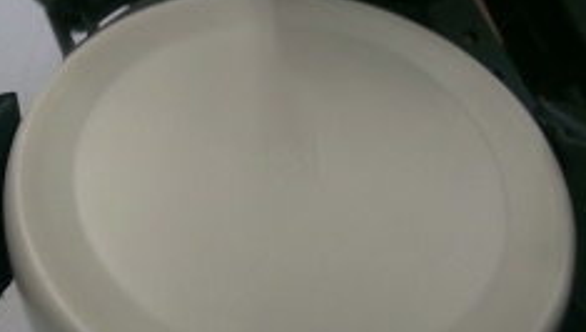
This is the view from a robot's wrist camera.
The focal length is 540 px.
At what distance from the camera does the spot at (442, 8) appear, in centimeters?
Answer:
15.2
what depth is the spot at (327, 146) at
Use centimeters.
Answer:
8.4
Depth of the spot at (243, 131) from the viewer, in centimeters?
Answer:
8.3
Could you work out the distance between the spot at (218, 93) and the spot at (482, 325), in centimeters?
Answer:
5.0
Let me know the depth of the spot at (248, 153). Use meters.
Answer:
0.081
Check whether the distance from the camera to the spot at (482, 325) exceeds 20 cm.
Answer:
no
